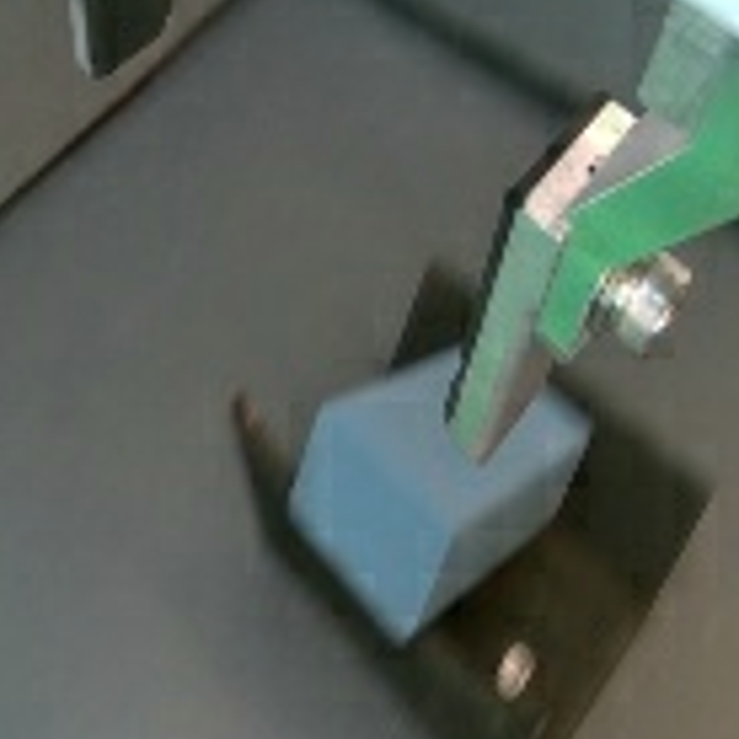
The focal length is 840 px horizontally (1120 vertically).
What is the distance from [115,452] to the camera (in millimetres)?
357

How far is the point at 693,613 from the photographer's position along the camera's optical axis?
0.320 m

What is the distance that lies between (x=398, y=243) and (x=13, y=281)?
0.193m

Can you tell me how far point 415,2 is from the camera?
0.471 metres

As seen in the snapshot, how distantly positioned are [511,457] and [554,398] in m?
0.051

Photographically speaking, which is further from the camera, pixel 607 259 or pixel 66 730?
pixel 66 730

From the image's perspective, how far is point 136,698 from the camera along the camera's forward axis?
30.9 cm

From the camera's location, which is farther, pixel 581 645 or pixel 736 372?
pixel 736 372

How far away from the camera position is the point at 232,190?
423 millimetres

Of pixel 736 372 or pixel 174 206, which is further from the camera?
pixel 174 206

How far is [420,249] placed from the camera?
0.401 meters

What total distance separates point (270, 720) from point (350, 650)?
35mm

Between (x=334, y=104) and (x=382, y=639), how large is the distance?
0.240 m

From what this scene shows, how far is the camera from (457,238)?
1.320 ft

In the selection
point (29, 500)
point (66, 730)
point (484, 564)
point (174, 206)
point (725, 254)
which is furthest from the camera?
point (174, 206)

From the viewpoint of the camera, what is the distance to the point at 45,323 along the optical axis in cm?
39.1

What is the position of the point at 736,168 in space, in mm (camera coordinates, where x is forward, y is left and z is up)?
(100, -40, 17)

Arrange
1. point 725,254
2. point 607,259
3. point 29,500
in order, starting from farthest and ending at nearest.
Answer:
1. point 725,254
2. point 29,500
3. point 607,259

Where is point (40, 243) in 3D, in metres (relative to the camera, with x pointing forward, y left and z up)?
(0.414, 0.170, 0.049)

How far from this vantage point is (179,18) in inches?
18.31

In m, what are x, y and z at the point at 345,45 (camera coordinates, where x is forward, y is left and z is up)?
(0.468, 0.014, 0.135)

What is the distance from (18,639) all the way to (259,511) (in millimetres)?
107

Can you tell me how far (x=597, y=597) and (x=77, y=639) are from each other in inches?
7.72
